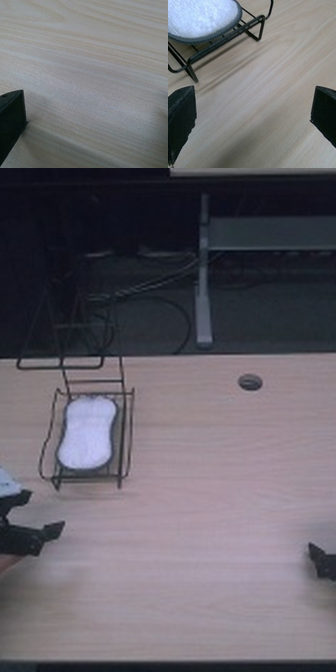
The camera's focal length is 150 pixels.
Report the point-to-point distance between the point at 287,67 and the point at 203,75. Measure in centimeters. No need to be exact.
11 cm

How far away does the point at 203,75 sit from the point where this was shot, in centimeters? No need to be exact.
19 cm

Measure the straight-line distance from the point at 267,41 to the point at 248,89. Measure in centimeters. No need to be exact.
9 cm

